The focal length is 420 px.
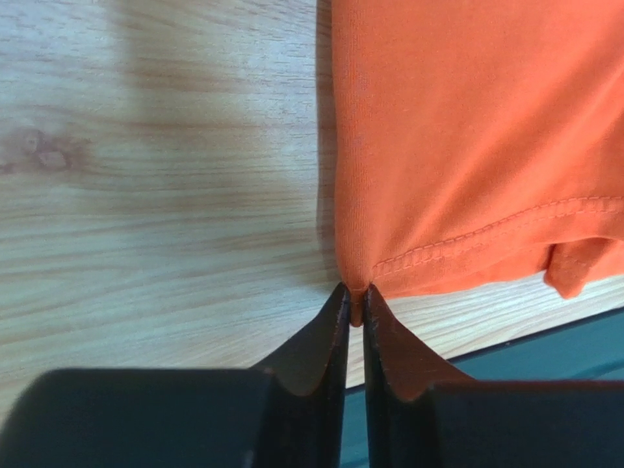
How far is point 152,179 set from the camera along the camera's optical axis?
0.110 m

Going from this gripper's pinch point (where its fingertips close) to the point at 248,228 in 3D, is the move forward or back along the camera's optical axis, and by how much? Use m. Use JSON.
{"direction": "back", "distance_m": 0.022}

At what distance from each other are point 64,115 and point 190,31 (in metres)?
0.033

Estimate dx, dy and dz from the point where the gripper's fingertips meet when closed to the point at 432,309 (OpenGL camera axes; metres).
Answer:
(0.036, -0.012, -0.028)

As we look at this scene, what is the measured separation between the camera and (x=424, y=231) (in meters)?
0.149

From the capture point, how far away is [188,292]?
0.432 feet

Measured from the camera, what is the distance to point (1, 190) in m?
0.101

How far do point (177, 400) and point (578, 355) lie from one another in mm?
285

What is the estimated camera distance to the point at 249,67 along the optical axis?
102mm

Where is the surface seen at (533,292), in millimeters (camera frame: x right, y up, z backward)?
(109, -29, -196)

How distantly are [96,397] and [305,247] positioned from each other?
0.104 m

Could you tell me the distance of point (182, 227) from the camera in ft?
0.392

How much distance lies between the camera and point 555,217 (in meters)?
0.168

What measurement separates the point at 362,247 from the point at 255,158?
0.047 m

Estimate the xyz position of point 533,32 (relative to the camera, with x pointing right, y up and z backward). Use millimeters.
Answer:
(66, 60, -119)

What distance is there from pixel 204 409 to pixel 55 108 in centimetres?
8.8

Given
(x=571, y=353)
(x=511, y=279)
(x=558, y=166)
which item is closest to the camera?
(x=558, y=166)

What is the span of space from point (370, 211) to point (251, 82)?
0.053 metres

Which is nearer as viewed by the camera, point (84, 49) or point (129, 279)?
point (84, 49)

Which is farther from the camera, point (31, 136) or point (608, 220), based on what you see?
point (608, 220)

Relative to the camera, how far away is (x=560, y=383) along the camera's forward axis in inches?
1.22

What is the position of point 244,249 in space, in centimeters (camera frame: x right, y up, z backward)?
(-2.0, -0.5, -13.0)

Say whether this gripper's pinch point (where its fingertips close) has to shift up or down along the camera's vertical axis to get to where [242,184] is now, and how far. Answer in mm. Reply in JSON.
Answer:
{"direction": "up", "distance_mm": 34}

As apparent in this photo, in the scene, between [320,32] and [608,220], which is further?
[608,220]

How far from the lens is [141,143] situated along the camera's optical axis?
10.5cm

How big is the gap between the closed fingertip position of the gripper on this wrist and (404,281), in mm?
20

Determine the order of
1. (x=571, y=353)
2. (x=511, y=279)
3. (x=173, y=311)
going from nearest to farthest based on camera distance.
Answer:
(x=173, y=311) < (x=511, y=279) < (x=571, y=353)
